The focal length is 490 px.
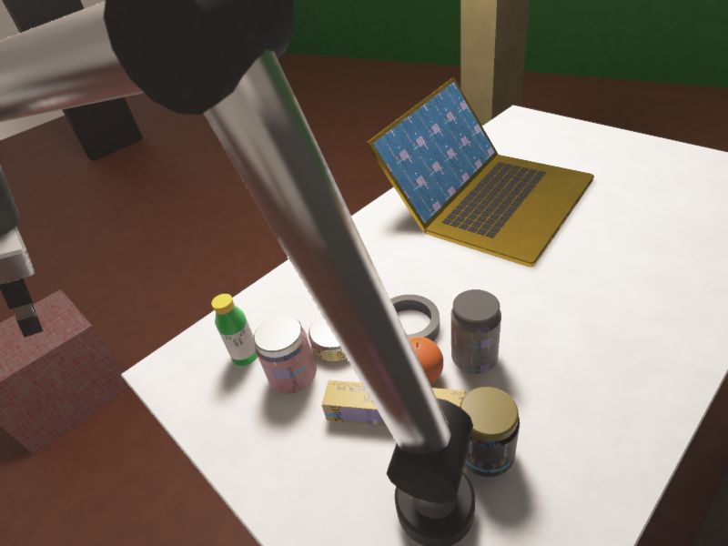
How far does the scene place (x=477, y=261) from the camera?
906 mm

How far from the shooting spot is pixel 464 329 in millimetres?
664

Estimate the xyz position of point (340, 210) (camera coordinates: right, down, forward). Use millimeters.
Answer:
(-16, -42, 330)

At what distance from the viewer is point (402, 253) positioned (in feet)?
3.120

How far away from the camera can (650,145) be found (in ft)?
3.706

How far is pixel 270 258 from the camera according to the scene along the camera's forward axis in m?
2.380

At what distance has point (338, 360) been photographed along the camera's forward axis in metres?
0.766

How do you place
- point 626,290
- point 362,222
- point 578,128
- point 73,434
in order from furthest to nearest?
1. point 73,434
2. point 578,128
3. point 362,222
4. point 626,290

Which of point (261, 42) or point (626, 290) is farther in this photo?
point (626, 290)

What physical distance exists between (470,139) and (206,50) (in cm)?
94.7

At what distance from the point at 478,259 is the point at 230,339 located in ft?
1.514

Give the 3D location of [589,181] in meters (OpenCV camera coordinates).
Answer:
(0.472, -0.192, 1.031)

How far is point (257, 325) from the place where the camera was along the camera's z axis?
0.855 meters

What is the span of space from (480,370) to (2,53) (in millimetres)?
631

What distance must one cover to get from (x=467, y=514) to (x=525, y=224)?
57.9cm

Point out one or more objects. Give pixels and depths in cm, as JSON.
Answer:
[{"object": "laptop", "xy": [473, 181], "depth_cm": 108.7}, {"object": "jar", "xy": [491, 430], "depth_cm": 54.8}]

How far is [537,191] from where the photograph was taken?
3.372 feet

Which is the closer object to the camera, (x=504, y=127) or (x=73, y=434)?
(x=504, y=127)
